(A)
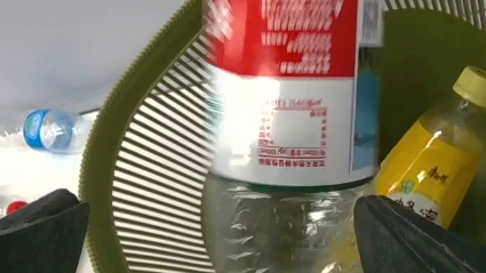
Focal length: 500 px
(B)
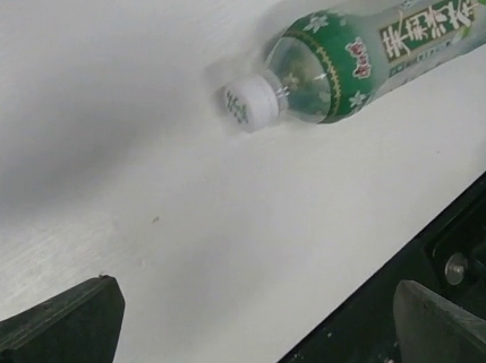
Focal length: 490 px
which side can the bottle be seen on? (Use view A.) right
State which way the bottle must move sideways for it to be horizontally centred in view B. left
